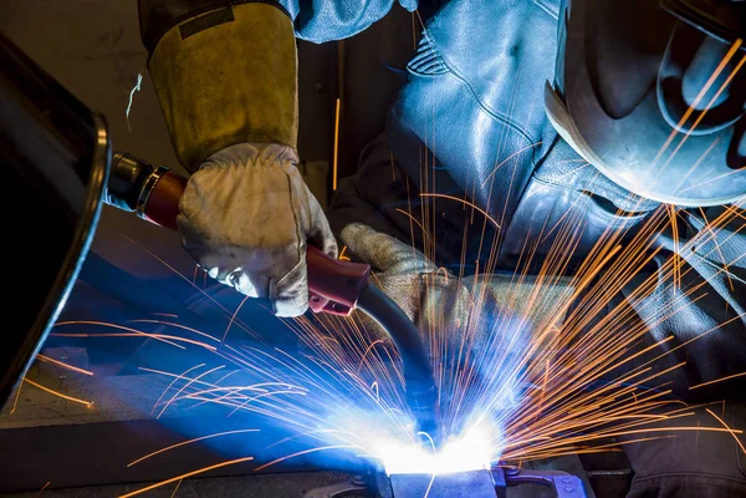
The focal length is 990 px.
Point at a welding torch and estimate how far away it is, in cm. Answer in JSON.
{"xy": [322, 278], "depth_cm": 79.2}
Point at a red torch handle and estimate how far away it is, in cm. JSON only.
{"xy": [322, 268], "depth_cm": 79.2}
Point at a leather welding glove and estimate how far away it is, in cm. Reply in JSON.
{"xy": [455, 295], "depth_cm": 99.9}
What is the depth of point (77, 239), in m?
0.57
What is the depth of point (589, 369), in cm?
98.2
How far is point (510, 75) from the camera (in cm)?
98.4
